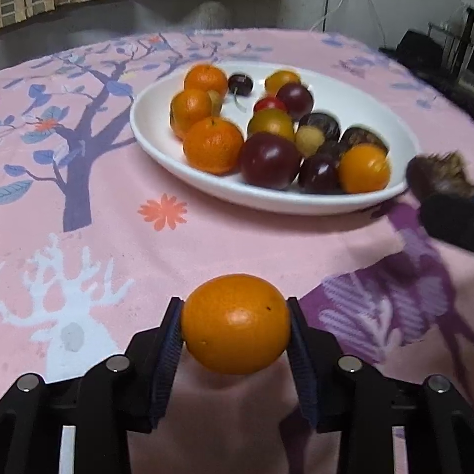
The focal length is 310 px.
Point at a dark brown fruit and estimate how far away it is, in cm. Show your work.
Pixel: (268, 158)
Opposite edges: (240, 154), (299, 167)
Span in pixels = sqrt((299 - 240)^2 + (167 - 154)^2) = 60 px
Real span ≈ 3.8 cm
Depth = focal length * real span / span in pixels = 310 * 3.8 / 60 = 19.6 cm
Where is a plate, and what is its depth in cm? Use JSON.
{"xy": [337, 98], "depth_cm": 31.5}
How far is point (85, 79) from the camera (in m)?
0.354
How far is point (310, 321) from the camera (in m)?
0.155
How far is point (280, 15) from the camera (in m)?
0.921
